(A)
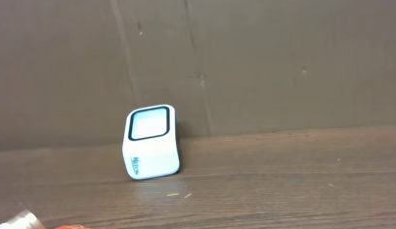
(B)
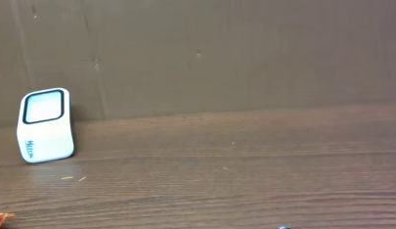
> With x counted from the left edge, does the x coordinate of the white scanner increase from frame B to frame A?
yes
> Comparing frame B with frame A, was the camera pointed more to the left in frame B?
no
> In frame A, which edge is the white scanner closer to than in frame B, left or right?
right
